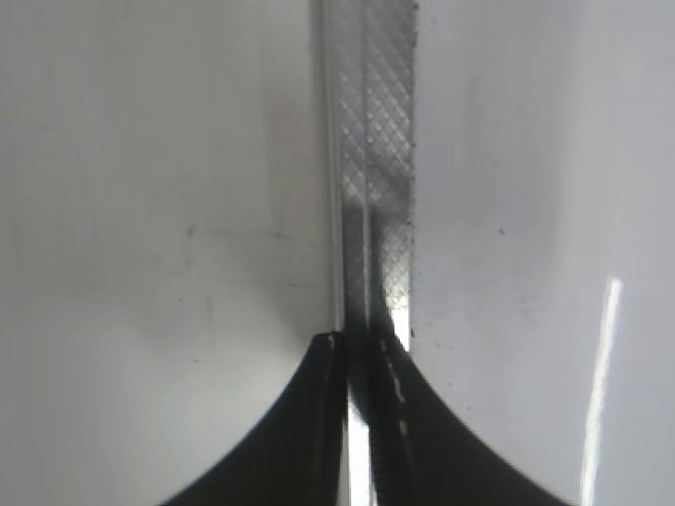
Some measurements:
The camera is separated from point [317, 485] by 0.067 meters.
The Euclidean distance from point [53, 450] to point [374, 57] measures 0.110 meters.
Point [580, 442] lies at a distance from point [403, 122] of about 0.086 meters.
